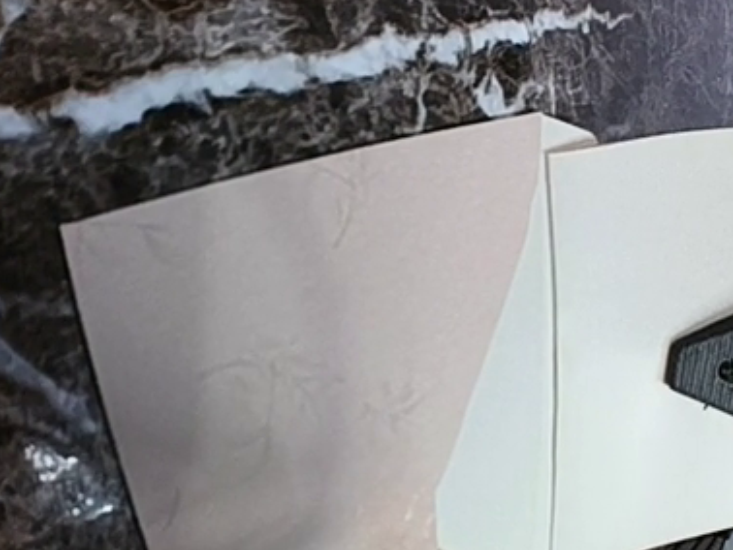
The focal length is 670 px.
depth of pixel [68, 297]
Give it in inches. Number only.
3
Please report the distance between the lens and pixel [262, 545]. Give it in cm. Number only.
10
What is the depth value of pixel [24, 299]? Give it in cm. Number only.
7
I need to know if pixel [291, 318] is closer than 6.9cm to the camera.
no
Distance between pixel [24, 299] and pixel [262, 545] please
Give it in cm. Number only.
6
